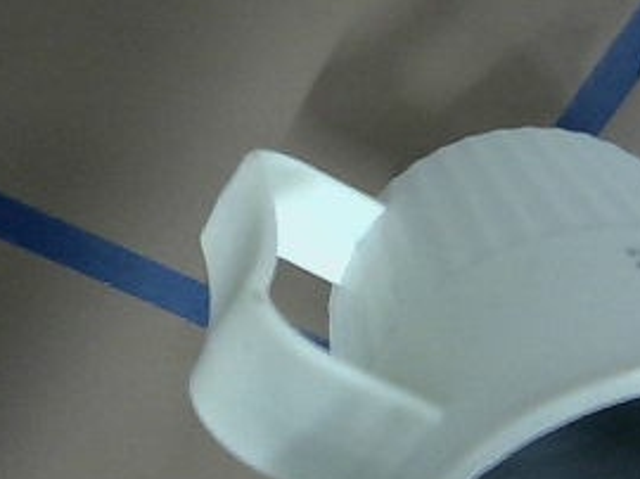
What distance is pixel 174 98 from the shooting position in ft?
0.724

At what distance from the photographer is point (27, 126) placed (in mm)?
220

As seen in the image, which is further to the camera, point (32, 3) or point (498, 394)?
point (32, 3)

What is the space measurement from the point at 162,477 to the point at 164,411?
0.064 feet

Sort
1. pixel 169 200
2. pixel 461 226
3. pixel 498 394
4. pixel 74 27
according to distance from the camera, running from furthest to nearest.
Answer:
pixel 169 200 → pixel 74 27 → pixel 461 226 → pixel 498 394

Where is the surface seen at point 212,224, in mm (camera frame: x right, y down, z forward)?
(-21, -3, 216)

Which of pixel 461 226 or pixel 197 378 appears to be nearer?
pixel 197 378

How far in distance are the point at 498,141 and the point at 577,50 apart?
0.027 metres

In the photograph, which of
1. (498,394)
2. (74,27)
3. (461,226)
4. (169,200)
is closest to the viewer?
(498,394)

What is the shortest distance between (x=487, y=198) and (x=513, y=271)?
0.027m

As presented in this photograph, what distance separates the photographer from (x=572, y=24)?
22.2 cm

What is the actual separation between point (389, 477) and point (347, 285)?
59mm

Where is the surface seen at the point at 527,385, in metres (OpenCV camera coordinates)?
(0.027, 0.019, 0.146)

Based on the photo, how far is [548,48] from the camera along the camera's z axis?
0.734ft

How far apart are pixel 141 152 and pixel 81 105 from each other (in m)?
0.016

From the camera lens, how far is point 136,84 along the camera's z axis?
0.218 meters

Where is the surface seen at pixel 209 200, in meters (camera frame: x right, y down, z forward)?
(-0.023, -0.008, 0.232)

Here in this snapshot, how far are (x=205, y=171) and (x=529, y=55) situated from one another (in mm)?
71

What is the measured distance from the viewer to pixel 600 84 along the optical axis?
0.229 meters

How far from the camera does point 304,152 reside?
229 mm

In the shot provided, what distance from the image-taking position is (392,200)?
0.698 ft

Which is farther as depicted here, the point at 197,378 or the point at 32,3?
the point at 32,3

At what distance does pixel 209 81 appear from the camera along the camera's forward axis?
22.0cm
